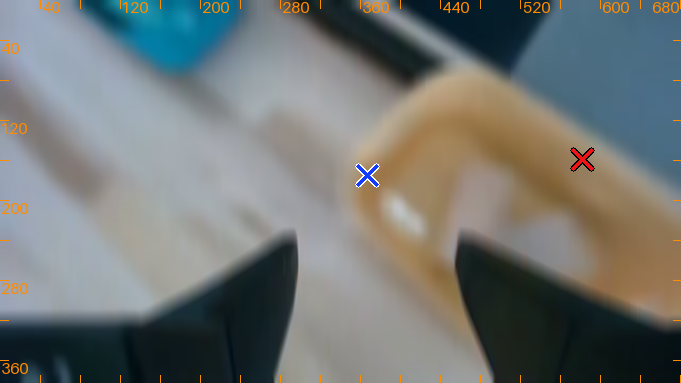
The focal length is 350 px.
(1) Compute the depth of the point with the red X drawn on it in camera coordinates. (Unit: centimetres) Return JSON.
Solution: {"estimate_cm": 19.0}
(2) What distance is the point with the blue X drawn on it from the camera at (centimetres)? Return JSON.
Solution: {"estimate_cm": 20.3}
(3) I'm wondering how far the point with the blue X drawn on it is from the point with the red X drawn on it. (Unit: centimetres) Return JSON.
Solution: {"estimate_cm": 12.1}
